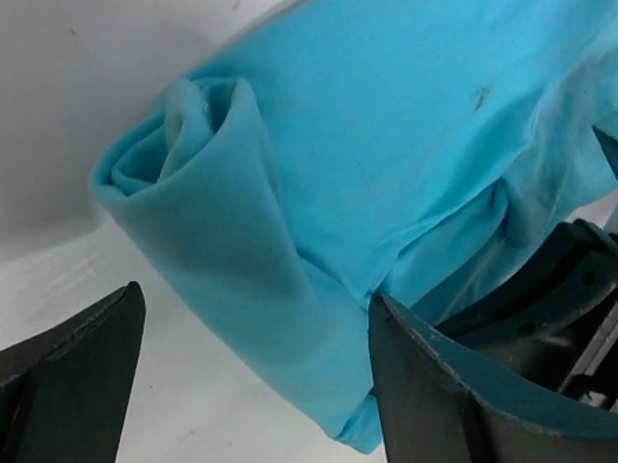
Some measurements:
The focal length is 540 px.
Q: If I drew a straight line from the spot at column 102, row 48 to the spot at column 191, row 36, how long would it be? [centimetres] Use a full sentence.
A: The actual distance between the spot at column 102, row 48 and the spot at column 191, row 36 is close to 2.7 cm.
Q: camera to the spot at column 102, row 48 distance pls
[centimetres] Use a full sentence.
A: The camera sees the spot at column 102, row 48 at a depth of 14.4 cm.
Q: Work out whether the spot at column 511, row 444 or the spot at column 193, row 422 is the more distant one. Use a full sentence.
A: Of the spot at column 511, row 444 and the spot at column 193, row 422, the one sitting further away is the spot at column 193, row 422.
Q: How do the spot at column 191, row 36 and the spot at column 549, row 164 compare, which is closer to the camera? Use a full sentence.
A: Measured from the camera, the closer of the spot at column 191, row 36 and the spot at column 549, row 164 is the spot at column 191, row 36.
Q: Find the real distance, not the image one, between the spot at column 244, row 343 and the spot at column 549, row 164. [centimetres] Use a full sentence.
A: From the spot at column 244, row 343 to the spot at column 549, row 164 it is 19.5 cm.
Q: How far does the camera sit from the spot at column 611, row 145? [centimetres] Use a full sentence.
A: Seen from the camera, the spot at column 611, row 145 lies at a depth of 23.6 cm.
Q: Give me the range from the camera to the spot at column 244, row 343. [centimetres] Use a full sentence.
A: The distance between the lens and the spot at column 244, row 343 is 18.2 cm.
